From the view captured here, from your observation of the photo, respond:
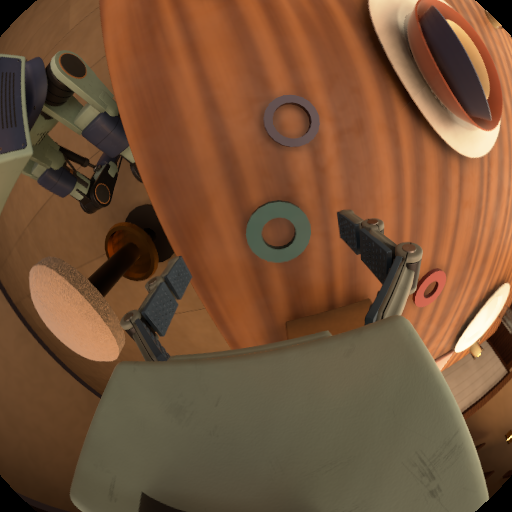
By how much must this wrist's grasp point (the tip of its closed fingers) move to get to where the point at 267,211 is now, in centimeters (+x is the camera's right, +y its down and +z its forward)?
(0.8, -3.5, 2.6)

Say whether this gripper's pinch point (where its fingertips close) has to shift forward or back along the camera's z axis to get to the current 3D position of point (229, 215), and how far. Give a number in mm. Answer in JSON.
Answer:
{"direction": "forward", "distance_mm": 36}

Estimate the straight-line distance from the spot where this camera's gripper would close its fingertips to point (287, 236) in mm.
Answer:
57

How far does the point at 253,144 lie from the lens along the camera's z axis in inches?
6.76

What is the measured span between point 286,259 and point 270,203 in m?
0.065

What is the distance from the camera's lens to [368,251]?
0.112 metres

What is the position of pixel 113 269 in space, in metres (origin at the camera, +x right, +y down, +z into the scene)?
(-0.568, 0.054, 0.670)

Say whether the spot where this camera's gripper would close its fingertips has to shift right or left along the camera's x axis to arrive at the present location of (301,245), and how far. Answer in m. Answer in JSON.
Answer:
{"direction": "right", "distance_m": 0.046}

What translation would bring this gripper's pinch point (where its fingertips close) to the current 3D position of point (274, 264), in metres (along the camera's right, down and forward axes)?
(0.018, 0.018, 0.063)

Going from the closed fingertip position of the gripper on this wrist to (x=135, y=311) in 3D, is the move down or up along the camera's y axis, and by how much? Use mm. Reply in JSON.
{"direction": "down", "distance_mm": 44}

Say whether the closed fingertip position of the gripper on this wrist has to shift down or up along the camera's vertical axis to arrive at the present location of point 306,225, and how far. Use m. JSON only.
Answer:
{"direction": "up", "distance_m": 0.023}

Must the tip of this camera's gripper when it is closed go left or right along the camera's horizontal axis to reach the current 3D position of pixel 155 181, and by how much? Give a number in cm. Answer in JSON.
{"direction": "left", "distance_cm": 10.9}

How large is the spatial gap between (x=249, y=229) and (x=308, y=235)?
0.203 ft

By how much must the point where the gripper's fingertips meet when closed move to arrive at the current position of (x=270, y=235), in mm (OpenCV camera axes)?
(13, -14, 46)

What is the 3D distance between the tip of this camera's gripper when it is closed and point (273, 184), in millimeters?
67

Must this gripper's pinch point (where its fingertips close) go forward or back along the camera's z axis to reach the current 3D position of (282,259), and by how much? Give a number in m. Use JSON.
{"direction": "forward", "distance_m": 0.051}

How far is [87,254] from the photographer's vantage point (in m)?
1.128

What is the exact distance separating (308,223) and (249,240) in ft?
0.208

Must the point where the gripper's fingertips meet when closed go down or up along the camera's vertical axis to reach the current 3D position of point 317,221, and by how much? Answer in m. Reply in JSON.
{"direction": "up", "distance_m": 0.028}

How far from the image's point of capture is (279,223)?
21.0 centimetres
